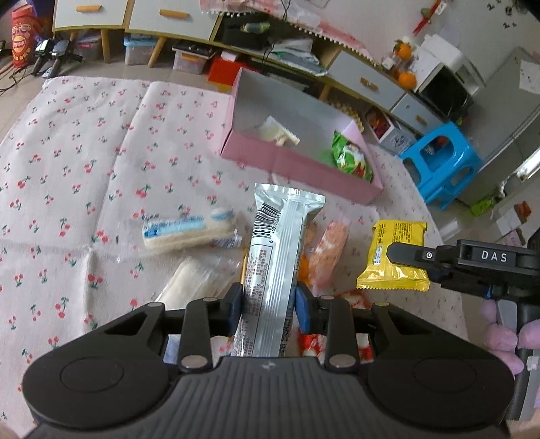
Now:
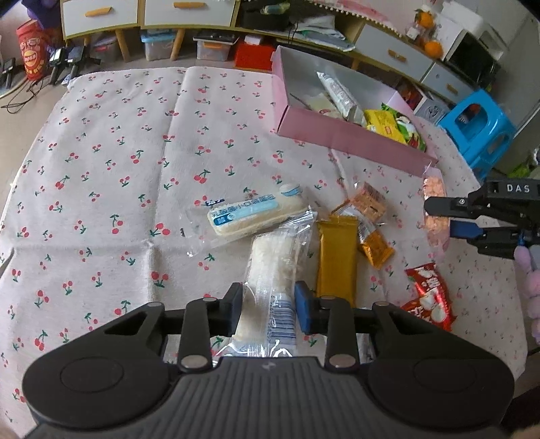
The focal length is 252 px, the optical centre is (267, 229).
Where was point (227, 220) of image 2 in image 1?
[155, 234]
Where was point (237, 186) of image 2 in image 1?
[173, 203]
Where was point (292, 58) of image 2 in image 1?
[251, 82]
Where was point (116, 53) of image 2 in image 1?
[98, 52]
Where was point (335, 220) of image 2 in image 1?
hidden
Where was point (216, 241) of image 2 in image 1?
[143, 252]
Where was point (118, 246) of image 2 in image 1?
[63, 247]
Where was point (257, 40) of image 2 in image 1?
[233, 56]
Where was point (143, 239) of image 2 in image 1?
[84, 244]
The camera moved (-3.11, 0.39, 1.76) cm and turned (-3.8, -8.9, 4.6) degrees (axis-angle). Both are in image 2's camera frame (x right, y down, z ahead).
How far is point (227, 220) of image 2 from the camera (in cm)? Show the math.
Match in image 1: (155, 234)
Lens distortion: too large to triangulate
Depth ~ 19.3 cm
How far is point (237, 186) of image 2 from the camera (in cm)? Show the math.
Match in image 1: (173, 203)
Lens distortion: too large to triangulate
Depth ~ 23.6 cm
